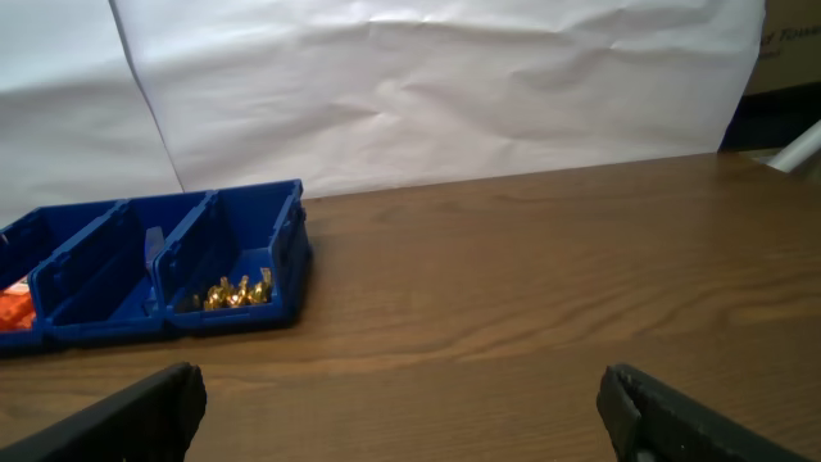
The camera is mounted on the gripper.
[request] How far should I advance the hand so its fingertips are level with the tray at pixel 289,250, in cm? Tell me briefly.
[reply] Roughly 25.6 centimetres ahead of the tips.
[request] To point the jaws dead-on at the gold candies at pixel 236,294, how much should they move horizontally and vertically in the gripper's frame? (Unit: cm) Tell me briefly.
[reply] You'd move 16.8 centimetres to the left and 16.5 centimetres down.
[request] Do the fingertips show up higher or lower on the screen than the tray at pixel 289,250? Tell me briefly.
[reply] In the photo, the fingertips appear lower than the tray at pixel 289,250.
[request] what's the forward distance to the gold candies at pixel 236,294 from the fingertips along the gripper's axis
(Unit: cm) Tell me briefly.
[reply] About 24.8 centimetres along the axis.
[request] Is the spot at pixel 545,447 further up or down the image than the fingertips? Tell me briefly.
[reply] In the image, the spot at pixel 545,447 appears further down.
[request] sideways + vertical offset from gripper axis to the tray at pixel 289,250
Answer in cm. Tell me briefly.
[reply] You'd move 11.4 centimetres to the left and 12.1 centimetres down.
